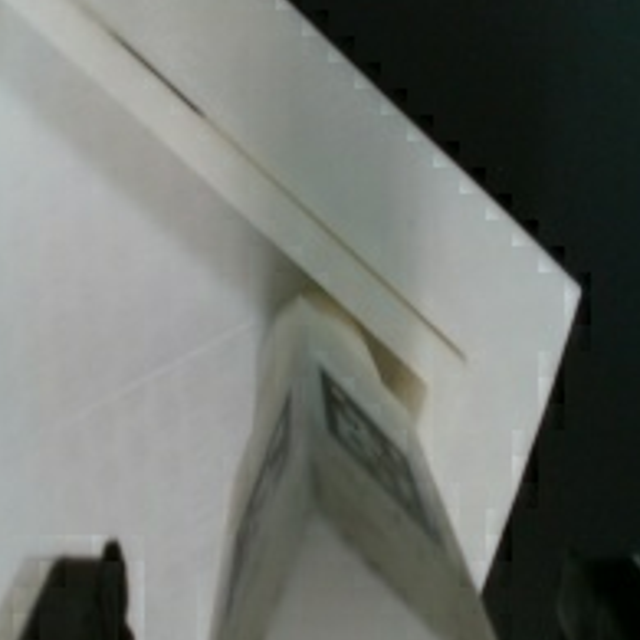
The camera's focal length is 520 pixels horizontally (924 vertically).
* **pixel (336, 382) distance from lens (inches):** 3.8
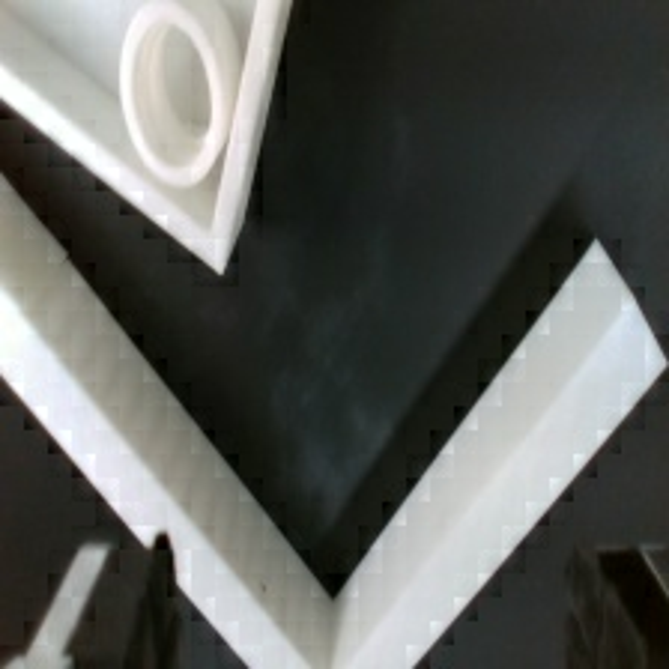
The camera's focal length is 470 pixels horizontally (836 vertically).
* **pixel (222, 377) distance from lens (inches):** 8.1
